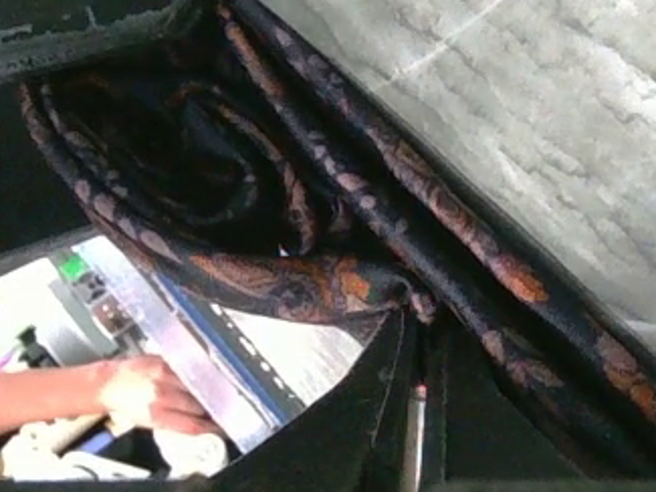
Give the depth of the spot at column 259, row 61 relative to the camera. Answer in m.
0.141 meters
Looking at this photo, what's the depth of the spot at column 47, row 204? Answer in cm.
19.7 centimeters
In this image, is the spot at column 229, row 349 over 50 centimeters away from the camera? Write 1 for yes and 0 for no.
0
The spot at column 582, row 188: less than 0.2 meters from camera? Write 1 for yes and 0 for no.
1
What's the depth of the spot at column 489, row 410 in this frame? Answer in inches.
3.8 inches
